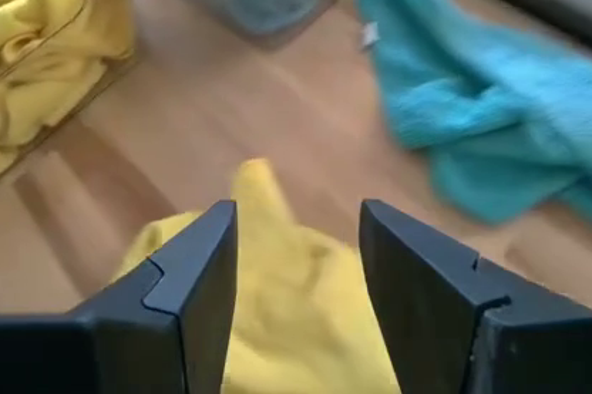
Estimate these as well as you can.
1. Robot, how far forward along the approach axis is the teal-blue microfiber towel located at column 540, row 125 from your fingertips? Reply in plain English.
Looks like 18.8 centimetres.
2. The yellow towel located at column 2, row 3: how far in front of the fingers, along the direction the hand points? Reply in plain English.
The yellow towel located at column 2, row 3: 26.5 centimetres.
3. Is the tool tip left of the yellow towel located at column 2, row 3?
no
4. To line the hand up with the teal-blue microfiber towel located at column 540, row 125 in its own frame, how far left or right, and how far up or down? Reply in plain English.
It's 17.0 centimetres to the right and 4.1 centimetres down in the gripper's frame.
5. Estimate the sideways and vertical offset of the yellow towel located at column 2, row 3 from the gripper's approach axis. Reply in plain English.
The alignment correction needed for the yellow towel located at column 2, row 3 in the gripper's own frame is 20.8 centimetres to the left and 3.0 centimetres up.
